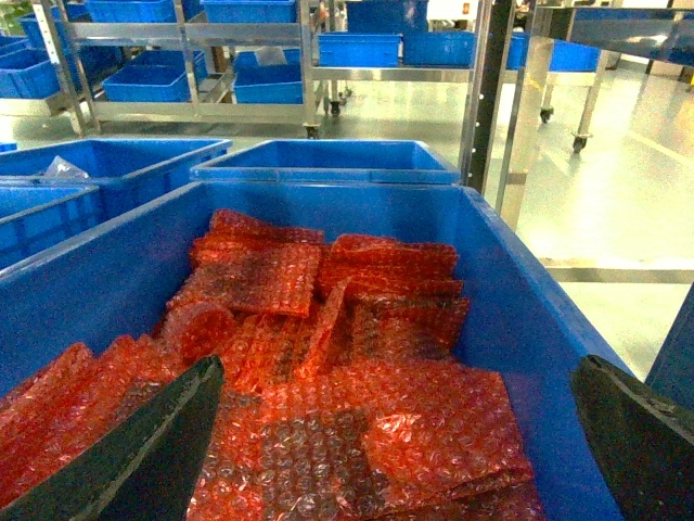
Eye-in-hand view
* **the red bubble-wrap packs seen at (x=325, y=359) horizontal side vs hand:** Left
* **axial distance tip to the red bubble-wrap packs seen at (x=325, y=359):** 17.6 centimeters
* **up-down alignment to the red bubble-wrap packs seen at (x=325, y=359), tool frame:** Down: 15.4 centimeters
